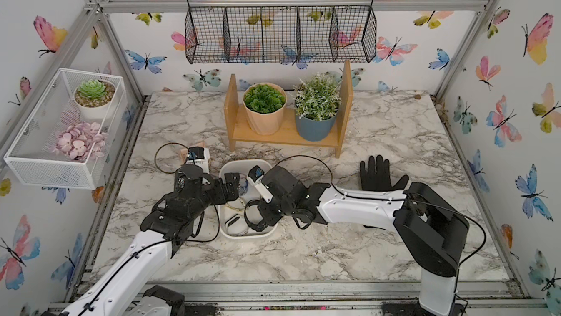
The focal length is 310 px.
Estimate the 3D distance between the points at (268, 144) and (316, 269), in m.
0.427
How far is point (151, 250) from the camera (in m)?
0.535
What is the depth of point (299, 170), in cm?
102.4
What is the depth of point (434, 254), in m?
0.468
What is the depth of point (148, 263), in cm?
51.8
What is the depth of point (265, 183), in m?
0.710
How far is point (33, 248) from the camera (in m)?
0.736
